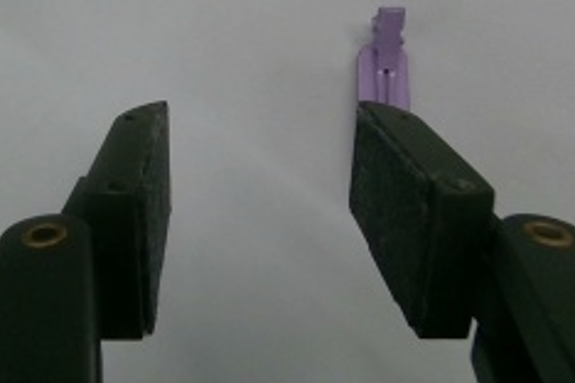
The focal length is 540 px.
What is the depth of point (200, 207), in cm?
16.3
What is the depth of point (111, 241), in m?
0.075
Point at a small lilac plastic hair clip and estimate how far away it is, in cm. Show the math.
Location: (382, 55)
Edge pixels: (359, 58), (406, 58)
Apparent span = 406 − 359 = 47 px
Actual span ≈ 1.5 cm
Distance from the camera = focal length × actual span / apparent span = 540 × 1.5 / 47 = 17.2 cm
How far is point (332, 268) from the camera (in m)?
0.155
